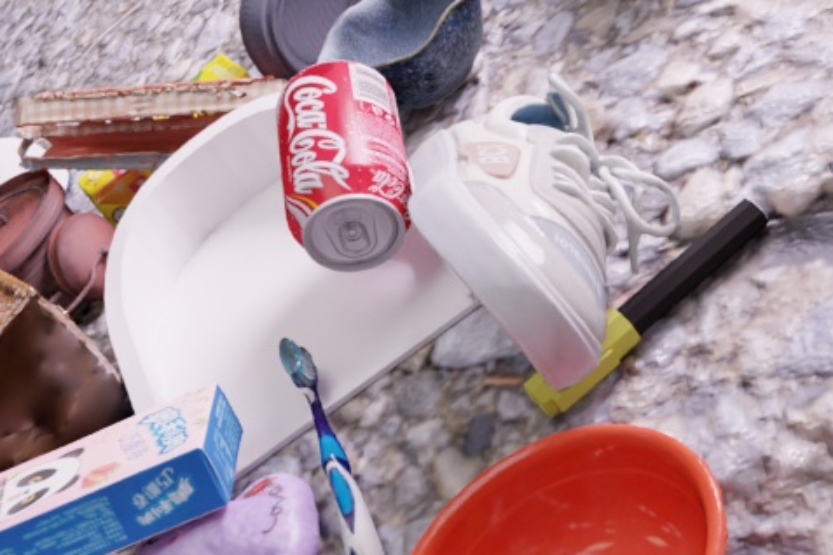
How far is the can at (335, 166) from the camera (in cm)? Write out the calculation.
Opposite edges: (335, 60), (353, 270)
Physical size parallel to the image plane ≈ 10.7 cm
Size in the image = √((353 − 335)² + (270 − 60)²) = 211 px
Focal length ≈ 1600 px
Depth = focal length × physical size / size in the image = 1600 × 10.7 / 211 = 81.1 cm
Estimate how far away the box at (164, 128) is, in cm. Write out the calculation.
Opposite edges: (15, 109), (280, 92)
Physical size parallel to the image plane ≈ 17.0 cm
Size in the image = √((280 − 15)² + (109 − 92)²) = 266 px
Depth = focal length × physical size / size in the image = 1600 × 17.0 / 266 = 102.3 cm
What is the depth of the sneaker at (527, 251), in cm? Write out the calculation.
Opposite edges: (414, 149), (597, 364)
Physical size parallel to the image plane ≈ 12.2 cm
Size in the image = √((597 − 414)² + (364 − 149)²) = 282 px
Depth = focal length × physical size / size in the image = 1600 × 12.2 / 282 = 69.2 cm
